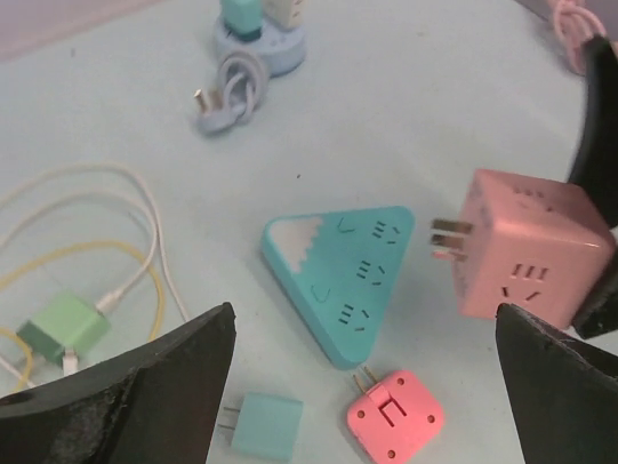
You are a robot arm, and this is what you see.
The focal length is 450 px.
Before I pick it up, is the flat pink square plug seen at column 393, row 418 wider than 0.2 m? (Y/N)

N.

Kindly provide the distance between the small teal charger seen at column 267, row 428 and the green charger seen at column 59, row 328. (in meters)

Approximately 0.173 m.

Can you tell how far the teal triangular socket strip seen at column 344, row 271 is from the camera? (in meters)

Approximately 0.363 m.

